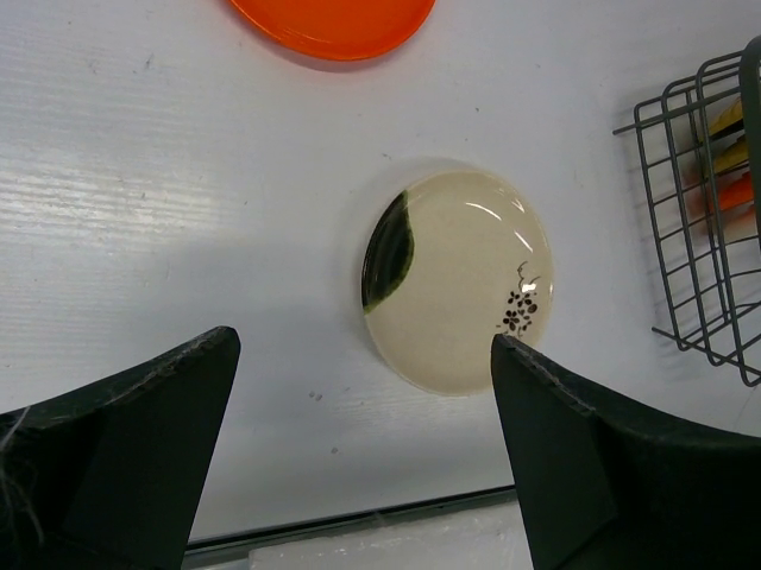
If you swept your gaze across the photo from one side edge to the other, which edge, left or right, should you start from to reach the rack at (709,252) as late as possible?
left
Suppose a robot must pull the rack at (709,252), not push it, so it lines up with the image centre. Which side of the rack at (709,252) should the gripper hold, right or left?
left
